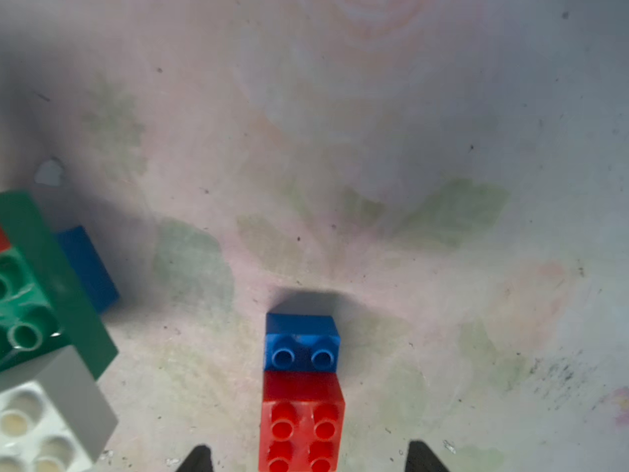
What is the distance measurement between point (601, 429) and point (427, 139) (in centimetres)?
19.6

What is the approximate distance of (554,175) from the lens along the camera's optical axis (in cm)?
16.3

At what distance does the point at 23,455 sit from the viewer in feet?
0.291

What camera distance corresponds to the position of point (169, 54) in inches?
5.16

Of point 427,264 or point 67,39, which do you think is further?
point 427,264

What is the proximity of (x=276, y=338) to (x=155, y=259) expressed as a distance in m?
0.062

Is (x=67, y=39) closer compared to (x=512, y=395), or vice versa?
(x=67, y=39)

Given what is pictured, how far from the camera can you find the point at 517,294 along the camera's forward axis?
0.173 meters

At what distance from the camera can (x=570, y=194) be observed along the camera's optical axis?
0.166 meters

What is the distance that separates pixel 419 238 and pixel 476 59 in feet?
0.240

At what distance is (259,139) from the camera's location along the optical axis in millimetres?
142

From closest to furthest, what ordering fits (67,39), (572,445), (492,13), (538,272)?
1. (67,39)
2. (492,13)
3. (538,272)
4. (572,445)

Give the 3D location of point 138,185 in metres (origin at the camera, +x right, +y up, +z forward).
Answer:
(-0.073, 0.019, 0.138)

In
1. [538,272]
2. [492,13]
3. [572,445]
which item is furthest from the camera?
[572,445]

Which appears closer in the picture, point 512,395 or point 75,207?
point 75,207

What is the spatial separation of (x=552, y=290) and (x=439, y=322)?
60 millimetres

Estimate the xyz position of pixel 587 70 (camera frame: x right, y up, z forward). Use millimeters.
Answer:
(118, 66, 156)

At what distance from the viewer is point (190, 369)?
0.512ft

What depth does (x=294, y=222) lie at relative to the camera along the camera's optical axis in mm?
150

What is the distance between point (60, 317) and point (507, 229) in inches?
7.34

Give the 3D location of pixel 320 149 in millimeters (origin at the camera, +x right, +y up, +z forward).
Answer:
(2, 34, 146)

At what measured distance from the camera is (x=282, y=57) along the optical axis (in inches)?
5.40

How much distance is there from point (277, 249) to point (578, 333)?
16.6cm
